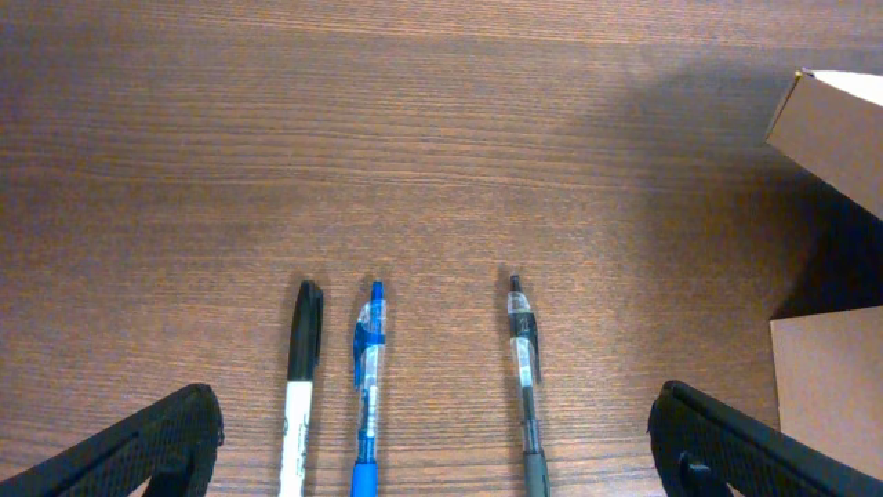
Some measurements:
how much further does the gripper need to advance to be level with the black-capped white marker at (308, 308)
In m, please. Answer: 0.122 metres
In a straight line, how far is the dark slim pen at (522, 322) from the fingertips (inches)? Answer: 5.6 inches
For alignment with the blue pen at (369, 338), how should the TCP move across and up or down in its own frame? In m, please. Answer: 0.036 metres to the left, then 0.067 metres down
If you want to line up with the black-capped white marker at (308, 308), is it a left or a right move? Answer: left
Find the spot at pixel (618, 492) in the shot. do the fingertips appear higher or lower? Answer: higher
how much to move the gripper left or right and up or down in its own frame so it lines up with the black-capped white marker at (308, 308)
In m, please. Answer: 0.068 metres to the left, then 0.056 metres down
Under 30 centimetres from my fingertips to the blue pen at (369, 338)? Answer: yes
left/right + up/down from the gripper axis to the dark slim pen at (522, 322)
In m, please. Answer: 0.042 metres to the right, then 0.063 metres down
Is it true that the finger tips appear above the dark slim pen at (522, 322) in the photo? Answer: no
